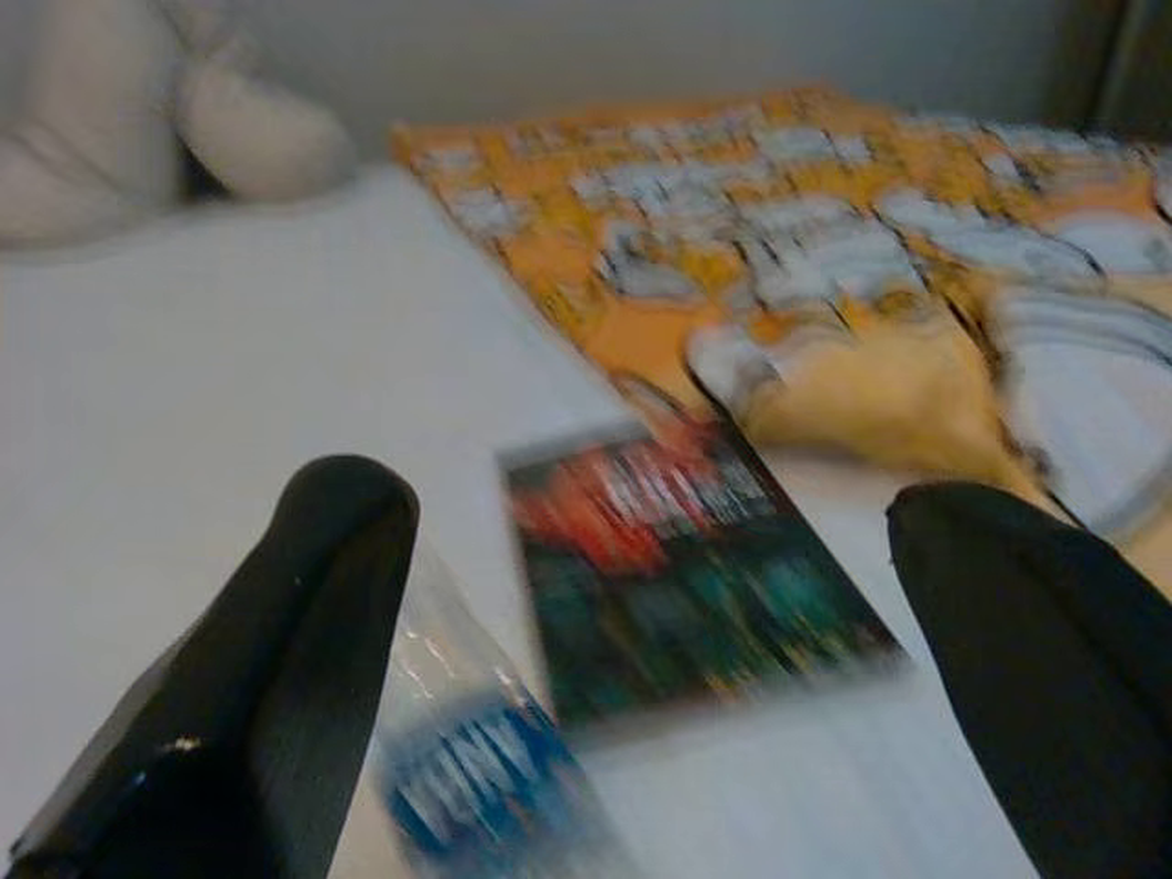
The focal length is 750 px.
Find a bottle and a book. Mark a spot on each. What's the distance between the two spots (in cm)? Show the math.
Bottle: pixel (486, 795), depth ≈ 22.9 cm
Book: pixel (682, 581), depth ≈ 34.1 cm
Gap in the image plane ≈ 8.6 cm
Depth gap = 34.1 − 22.9 = 11.2 cm
Total distance = √(gap in the image plane² + depth gap²) = √(8.6² + 11.2²) = 14.1 cm
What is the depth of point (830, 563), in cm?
34.5
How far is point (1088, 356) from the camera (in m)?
0.371
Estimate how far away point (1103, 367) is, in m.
0.366
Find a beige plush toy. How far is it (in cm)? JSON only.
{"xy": [136, 77], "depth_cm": 89.1}
